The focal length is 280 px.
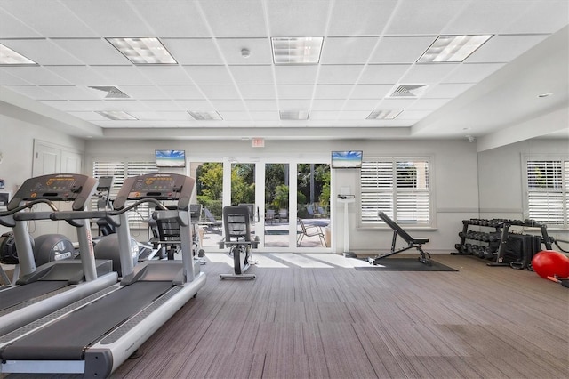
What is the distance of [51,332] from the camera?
212 cm

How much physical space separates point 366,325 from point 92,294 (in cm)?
306

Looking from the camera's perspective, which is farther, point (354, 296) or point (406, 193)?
point (406, 193)

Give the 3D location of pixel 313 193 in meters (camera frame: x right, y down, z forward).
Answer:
(0.75, 0.10, 7.25)

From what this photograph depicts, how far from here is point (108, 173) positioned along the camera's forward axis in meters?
7.33

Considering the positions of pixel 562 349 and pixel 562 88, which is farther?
pixel 562 88

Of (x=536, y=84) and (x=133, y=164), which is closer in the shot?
(x=536, y=84)

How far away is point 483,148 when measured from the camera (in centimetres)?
681

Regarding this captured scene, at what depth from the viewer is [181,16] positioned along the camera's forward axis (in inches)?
108

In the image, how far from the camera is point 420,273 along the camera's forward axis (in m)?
5.05

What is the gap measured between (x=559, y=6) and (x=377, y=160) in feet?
15.6

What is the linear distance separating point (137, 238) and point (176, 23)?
591 centimetres

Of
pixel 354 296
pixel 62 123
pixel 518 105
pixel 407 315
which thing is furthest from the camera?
pixel 62 123

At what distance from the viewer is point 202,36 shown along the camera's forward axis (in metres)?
3.06

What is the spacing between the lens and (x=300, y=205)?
7.17 metres

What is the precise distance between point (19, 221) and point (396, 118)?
641cm

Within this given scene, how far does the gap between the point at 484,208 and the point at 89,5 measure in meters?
8.19

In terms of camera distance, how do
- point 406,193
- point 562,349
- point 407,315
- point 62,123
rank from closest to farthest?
point 562,349
point 407,315
point 62,123
point 406,193

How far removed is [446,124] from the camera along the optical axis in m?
5.71

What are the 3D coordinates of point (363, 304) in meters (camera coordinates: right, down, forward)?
(0.98, 1.43, 3.48)

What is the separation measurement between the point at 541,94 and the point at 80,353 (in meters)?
6.32

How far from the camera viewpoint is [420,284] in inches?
172

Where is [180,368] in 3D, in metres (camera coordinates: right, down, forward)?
(-0.79, 1.37, 2.13)
